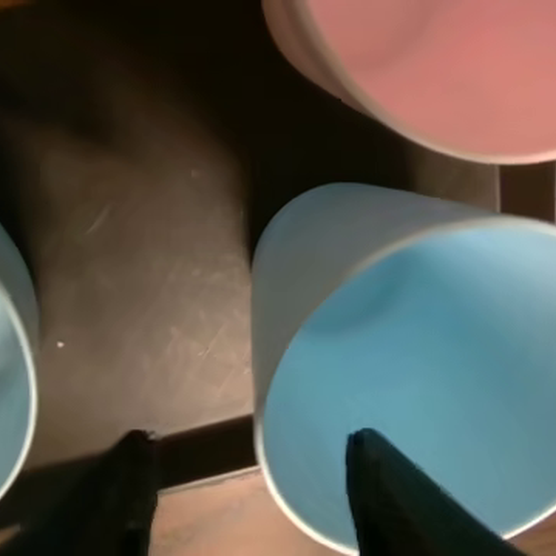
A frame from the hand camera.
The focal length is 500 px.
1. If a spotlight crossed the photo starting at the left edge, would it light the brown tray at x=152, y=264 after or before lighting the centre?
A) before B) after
A)
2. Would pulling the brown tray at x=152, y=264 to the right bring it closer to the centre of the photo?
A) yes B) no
A)
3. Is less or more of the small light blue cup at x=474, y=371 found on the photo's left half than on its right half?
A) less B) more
A)
